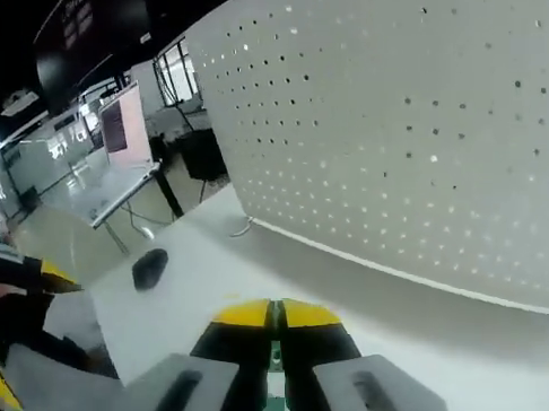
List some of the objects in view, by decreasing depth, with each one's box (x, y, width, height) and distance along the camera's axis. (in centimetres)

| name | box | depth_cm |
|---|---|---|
| pink monitor screen | [101, 85, 51, 81] | 61.3 |
| black computer mouse | [132, 248, 36, 42] | 38.5 |

